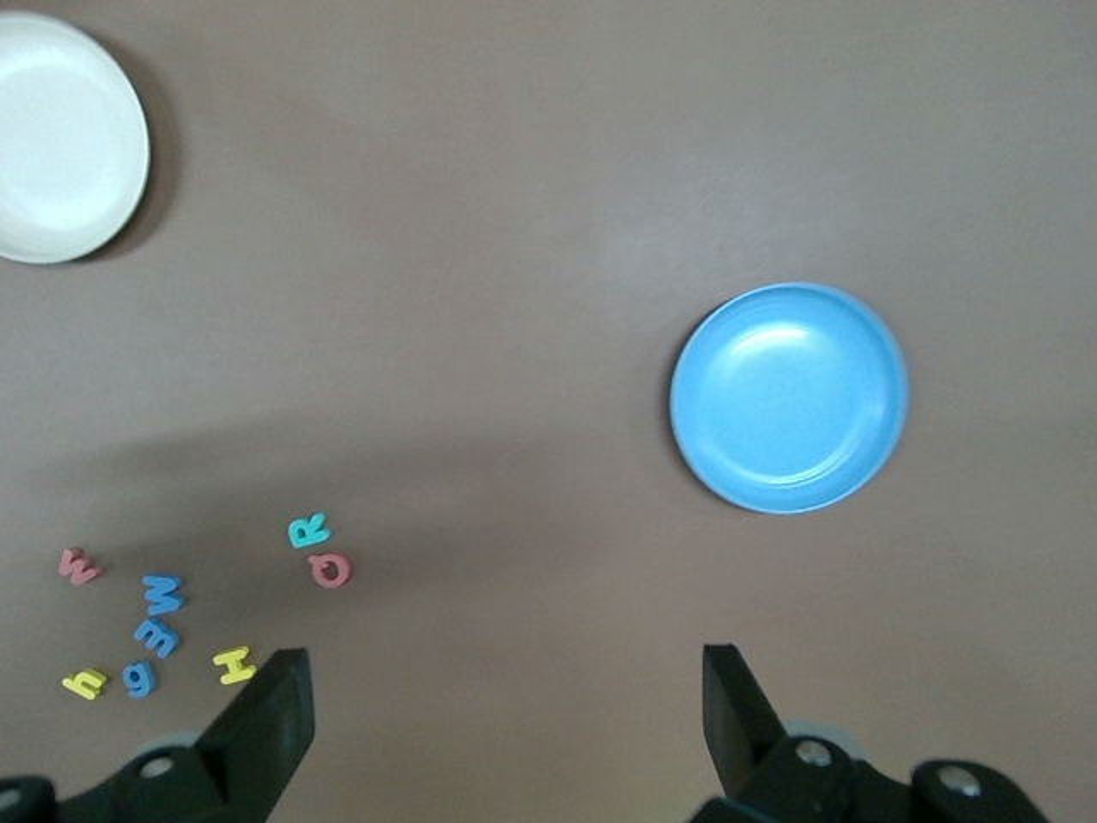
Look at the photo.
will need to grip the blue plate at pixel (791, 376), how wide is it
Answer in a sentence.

I'd estimate 0.201 metres.

